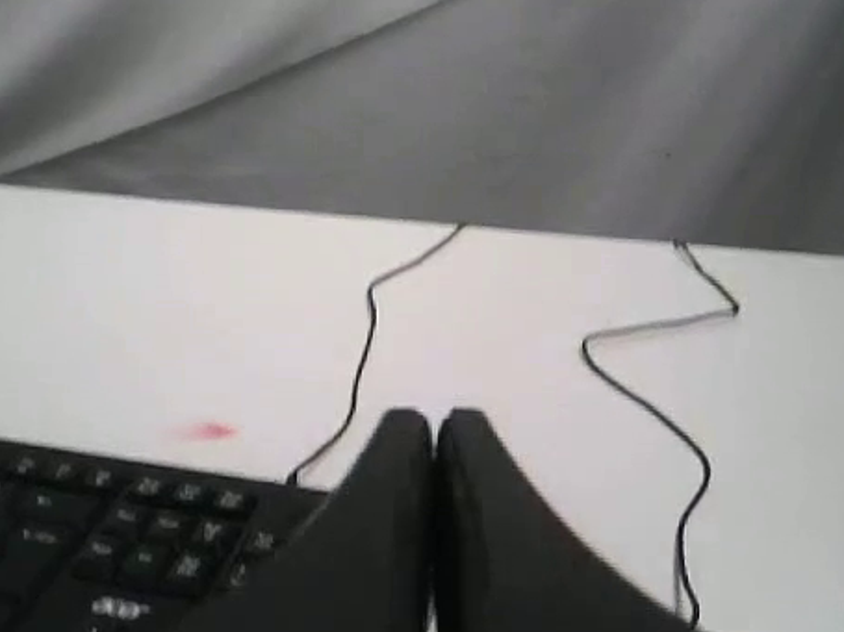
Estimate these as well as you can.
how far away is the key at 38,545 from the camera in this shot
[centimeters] 36.0 cm
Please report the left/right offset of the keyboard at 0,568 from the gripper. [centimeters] Left 15.9 cm
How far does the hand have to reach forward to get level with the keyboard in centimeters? 18.8 cm
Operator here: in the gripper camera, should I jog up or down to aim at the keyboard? Down
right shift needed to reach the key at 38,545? No
